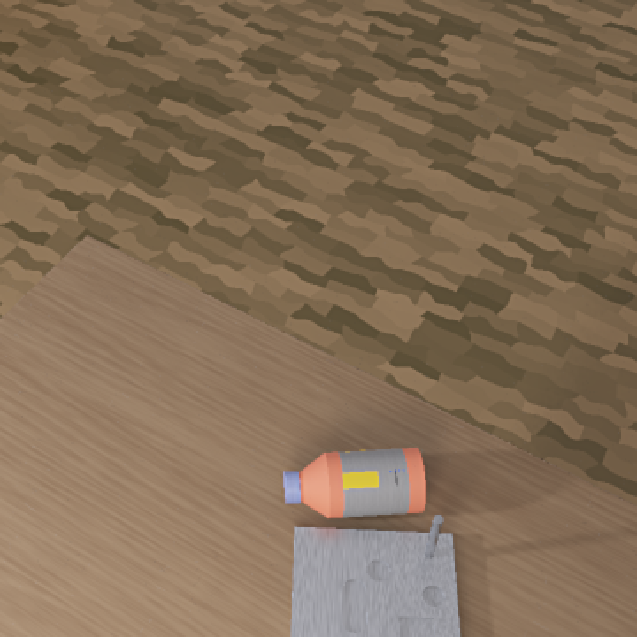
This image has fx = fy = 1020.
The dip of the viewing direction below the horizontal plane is 50 deg.
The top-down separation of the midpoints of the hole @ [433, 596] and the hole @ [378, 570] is 54 mm.
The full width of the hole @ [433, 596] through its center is 20 mm.
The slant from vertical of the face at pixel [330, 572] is 90 deg.
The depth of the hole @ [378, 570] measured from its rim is 4 mm.
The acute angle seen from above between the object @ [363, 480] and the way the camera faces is 81 deg.
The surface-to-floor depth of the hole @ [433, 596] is 6 mm.
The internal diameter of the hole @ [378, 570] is 21 mm.
